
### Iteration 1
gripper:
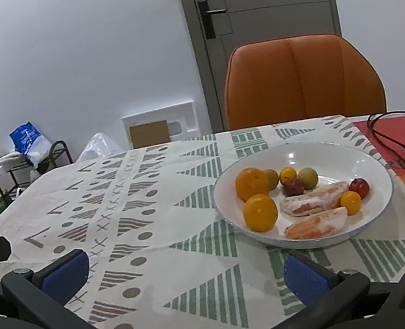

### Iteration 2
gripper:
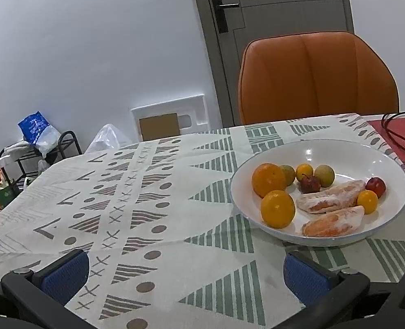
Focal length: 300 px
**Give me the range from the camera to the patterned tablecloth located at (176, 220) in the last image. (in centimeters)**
Somewhere near 36.5 cm.

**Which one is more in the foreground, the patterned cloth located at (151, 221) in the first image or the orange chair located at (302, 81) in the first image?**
The patterned cloth is nearer the lens.

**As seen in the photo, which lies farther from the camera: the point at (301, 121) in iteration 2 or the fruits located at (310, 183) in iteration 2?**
The point at (301, 121) in iteration 2 is further away.

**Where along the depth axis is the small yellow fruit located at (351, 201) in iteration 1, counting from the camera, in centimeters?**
Its depth is about 29.1 cm.

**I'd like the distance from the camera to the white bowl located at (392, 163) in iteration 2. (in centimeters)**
31.0 cm, roughly.

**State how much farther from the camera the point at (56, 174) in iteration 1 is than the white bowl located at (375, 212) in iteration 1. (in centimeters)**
Depth difference is 37.3 cm.

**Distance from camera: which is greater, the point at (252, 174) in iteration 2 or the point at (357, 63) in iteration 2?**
The farther one is the point at (357, 63) in iteration 2.

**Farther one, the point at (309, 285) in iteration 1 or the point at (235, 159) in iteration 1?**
That's the point at (235, 159) in iteration 1.

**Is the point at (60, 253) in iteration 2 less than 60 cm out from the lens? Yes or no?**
yes

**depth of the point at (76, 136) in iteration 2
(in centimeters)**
The camera is 196.3 cm from the point at (76, 136) in iteration 2.

